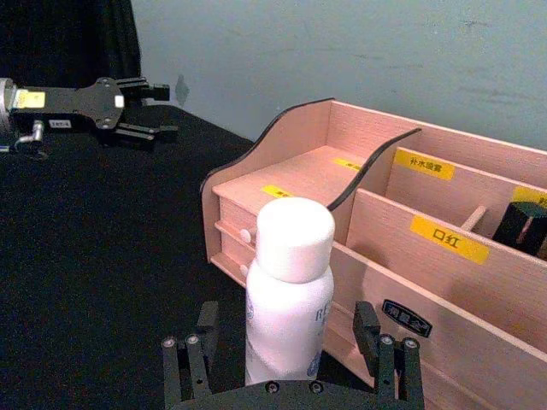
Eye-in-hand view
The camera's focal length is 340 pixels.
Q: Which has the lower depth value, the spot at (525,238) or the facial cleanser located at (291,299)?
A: The facial cleanser located at (291,299).
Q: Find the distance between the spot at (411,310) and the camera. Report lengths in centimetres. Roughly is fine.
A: 20 cm.
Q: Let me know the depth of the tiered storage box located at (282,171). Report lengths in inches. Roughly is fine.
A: 13 in.
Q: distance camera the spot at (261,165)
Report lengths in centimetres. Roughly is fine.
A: 34 cm.
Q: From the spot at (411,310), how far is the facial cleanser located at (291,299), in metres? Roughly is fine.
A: 0.09 m.
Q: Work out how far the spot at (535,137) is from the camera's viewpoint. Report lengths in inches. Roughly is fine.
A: 13 in.
